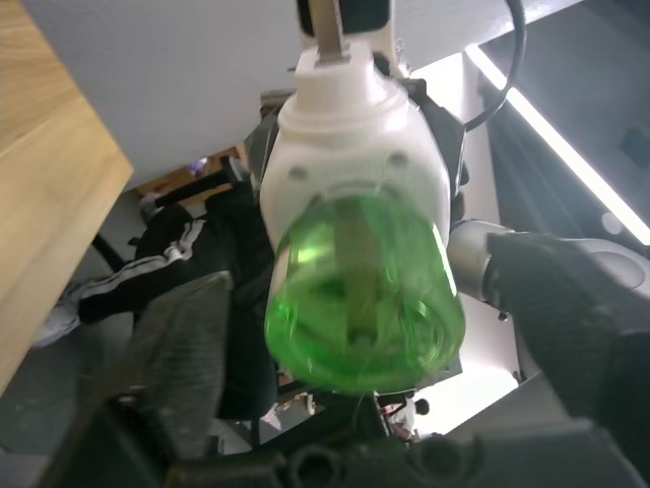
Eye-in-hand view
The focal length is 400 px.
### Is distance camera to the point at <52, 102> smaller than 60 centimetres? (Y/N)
Y

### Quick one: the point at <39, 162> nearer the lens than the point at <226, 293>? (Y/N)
N

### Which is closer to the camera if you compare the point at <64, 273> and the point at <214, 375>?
The point at <214, 375> is nearer the lens.

